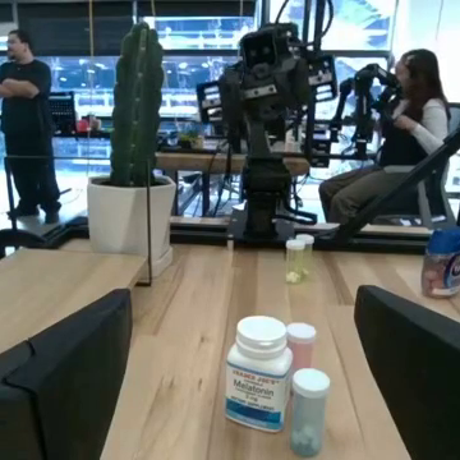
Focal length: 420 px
> Does the width of the white bottle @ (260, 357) exceed 2.5 cm? Answer in JSON.
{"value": true}
> Hey, the place where the white bottle @ (260, 357) is: how would the white cap @ (311, 381) have to move to get there, in the camera's left/right, up/down and forward/back? Report lengths in centimeters. Positive means right and up and forward. Answer in JSON.
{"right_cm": -3.5, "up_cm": 1.3, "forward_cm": 1.5}
